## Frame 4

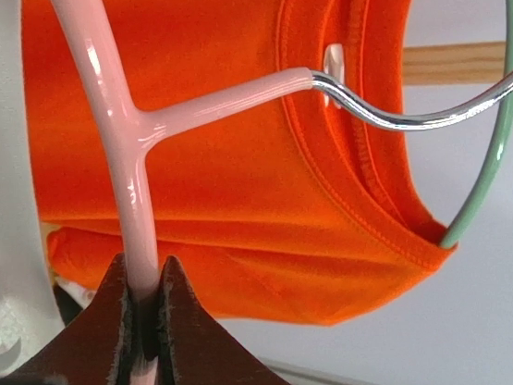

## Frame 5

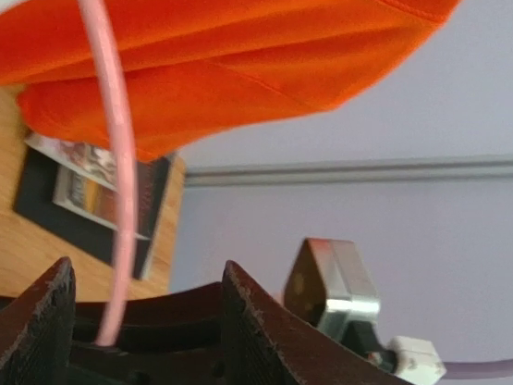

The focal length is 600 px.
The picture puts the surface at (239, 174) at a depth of 43.1 in.
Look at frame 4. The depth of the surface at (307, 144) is 12.4 in.
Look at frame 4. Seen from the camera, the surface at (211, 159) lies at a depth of 13.6 in.
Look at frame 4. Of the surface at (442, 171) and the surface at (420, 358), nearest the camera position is the surface at (442, 171).
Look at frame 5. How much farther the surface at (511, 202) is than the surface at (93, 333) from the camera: 28.1 in.
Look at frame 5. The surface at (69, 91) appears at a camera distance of 16.5 in.
